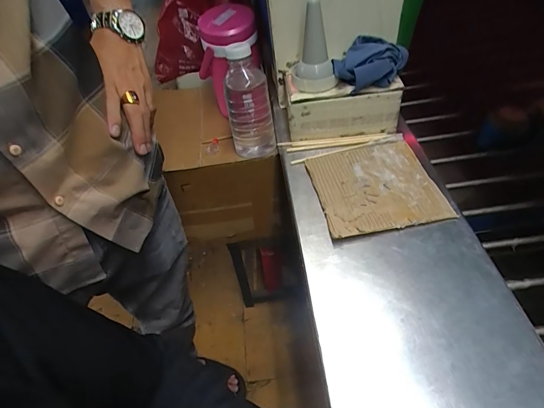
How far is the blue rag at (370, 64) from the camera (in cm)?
60.4
